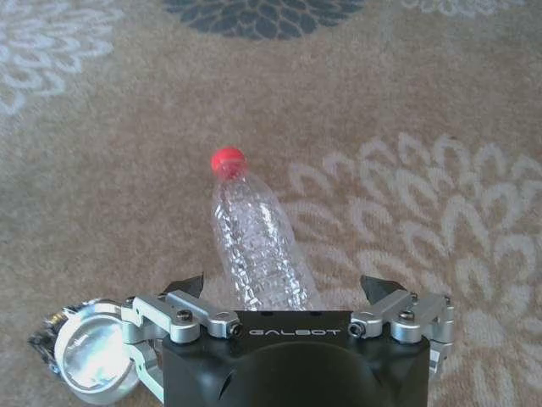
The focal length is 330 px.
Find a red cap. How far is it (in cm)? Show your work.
Position in the image: (229, 161)
Edge pixels: (212, 170), (243, 154)
Size in pixels = √((243 − 212)² + (170 − 154)²) = 35 px
Real size ≈ 3.2 cm
Depth = focal length × real size ÷ size in pixels = 330 × 3.2 ÷ 35 = 30.2 cm
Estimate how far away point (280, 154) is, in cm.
36.5
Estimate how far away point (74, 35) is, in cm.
50.0
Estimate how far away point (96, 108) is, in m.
0.405
